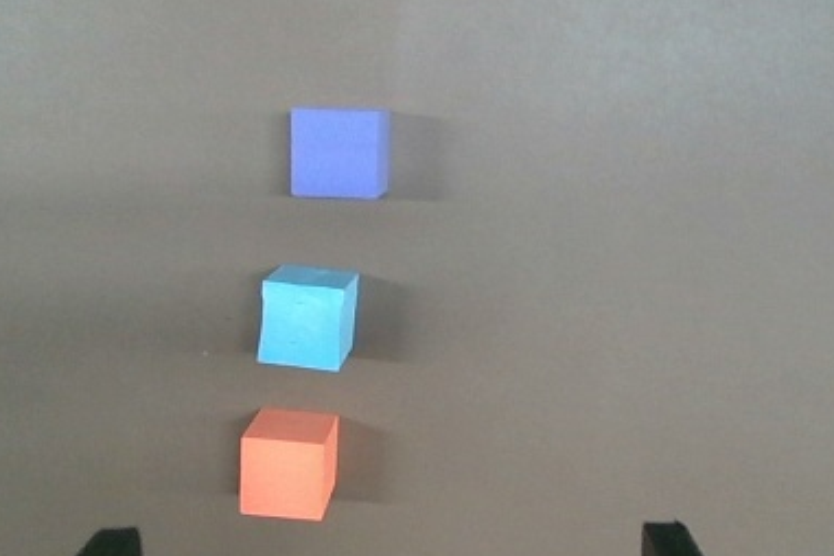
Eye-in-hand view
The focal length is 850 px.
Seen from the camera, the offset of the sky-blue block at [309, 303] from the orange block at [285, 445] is 0.021 meters to the right, 0.105 meters up and 0.017 meters back.
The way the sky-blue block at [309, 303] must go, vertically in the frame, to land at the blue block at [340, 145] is up.
